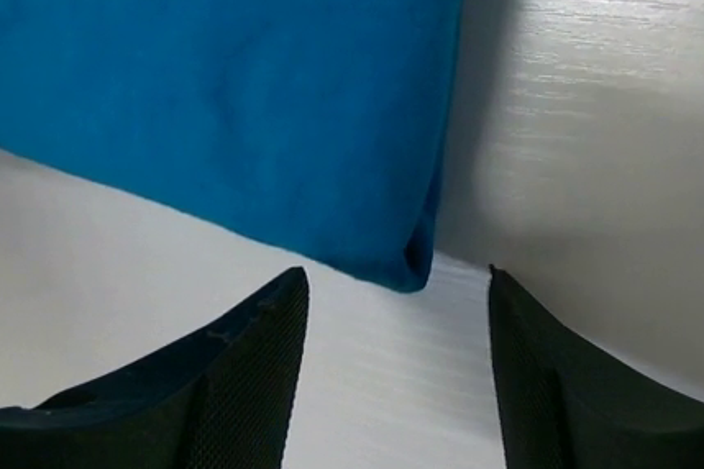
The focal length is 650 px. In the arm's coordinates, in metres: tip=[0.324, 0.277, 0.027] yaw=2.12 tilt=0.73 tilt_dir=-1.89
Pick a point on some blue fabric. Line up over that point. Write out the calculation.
Blue fabric: at (194, 12)
Where the gripper would land: (396, 286)
Error right in the image: about -0.047 m
Error up in the image: about 0.061 m
Image right, in the arm's axes = (cos(yaw), sin(yaw)) = (cos(2.12), sin(2.12)) = (-0.522, 0.853)
Image up, in the arm's axes = (-sin(yaw), cos(yaw)) = (-0.853, -0.522)
Move = error right * image right + error up * image up = -0.047 * (-0.522, 0.853) + 0.061 * (-0.853, -0.522) = (-0.027, -0.072) m
New position = tip + move = (0.324, 0.277) + (-0.027, -0.072) = (0.297, 0.205) m
Length of the move = sqrt((-0.027)^2 + (-0.072)^2) = 0.077 m
Lined up before moving (within 0.02 m)? 0.077 >= 0.02, so no
